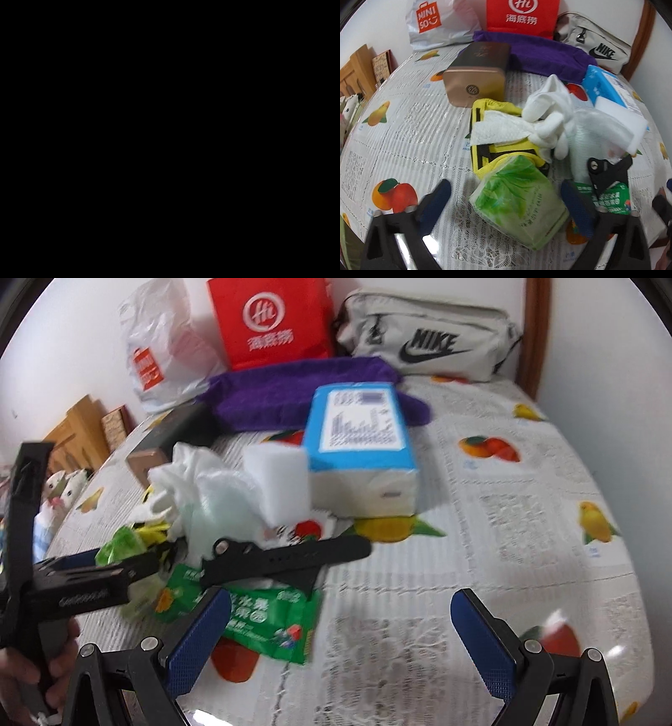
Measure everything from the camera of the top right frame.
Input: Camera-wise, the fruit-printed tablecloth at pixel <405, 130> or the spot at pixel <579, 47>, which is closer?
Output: The fruit-printed tablecloth at pixel <405, 130>.
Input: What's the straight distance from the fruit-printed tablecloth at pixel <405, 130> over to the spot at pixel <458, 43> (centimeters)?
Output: 35.3 centimeters.
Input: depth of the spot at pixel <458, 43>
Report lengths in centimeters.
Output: 35.0 centimeters.
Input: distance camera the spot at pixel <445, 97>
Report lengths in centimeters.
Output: 19.9 centimeters.
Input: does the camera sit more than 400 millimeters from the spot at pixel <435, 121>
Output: Nope.
